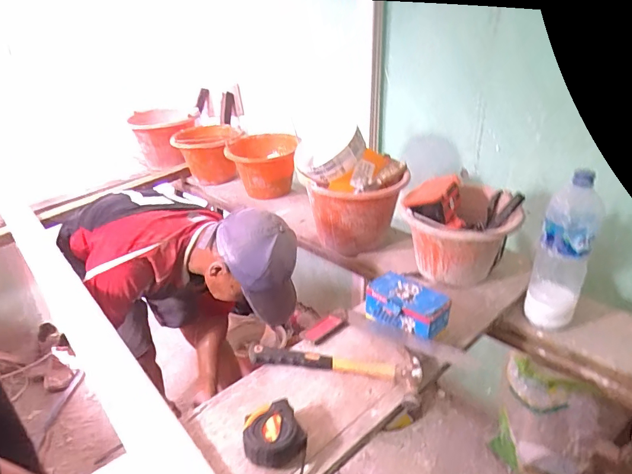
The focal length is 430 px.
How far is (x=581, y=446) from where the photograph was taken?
1.272 metres

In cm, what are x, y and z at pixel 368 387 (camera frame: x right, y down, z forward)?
(8.4, 24.2, 68.6)

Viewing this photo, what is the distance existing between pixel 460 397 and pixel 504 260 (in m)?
0.888

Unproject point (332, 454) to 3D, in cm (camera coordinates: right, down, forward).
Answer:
(2.2, 29.9, 58.7)

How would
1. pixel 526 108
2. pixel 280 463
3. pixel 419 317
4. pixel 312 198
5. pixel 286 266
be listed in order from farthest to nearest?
pixel 526 108 → pixel 312 198 → pixel 286 266 → pixel 419 317 → pixel 280 463

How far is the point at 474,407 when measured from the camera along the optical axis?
5.258 ft

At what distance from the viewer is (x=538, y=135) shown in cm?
113.5

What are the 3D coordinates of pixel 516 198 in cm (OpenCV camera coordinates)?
(40.5, -7.8, 86.5)

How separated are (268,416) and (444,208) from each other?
52.7 centimetres

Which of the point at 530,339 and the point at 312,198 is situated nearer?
the point at 530,339

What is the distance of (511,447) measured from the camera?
4.701ft

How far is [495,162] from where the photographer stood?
123.0cm

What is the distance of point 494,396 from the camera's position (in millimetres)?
1565

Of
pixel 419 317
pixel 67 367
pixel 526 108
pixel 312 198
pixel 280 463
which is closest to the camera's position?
pixel 280 463

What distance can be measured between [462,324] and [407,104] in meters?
0.835

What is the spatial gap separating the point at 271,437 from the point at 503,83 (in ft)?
3.490

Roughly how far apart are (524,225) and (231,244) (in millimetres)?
803

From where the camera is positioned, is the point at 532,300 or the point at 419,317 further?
the point at 532,300

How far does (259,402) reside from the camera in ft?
2.199

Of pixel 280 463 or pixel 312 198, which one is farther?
pixel 312 198

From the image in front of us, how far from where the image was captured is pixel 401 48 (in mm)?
1314

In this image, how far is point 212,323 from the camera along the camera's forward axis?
4.293ft

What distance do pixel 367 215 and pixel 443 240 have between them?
23.4 cm
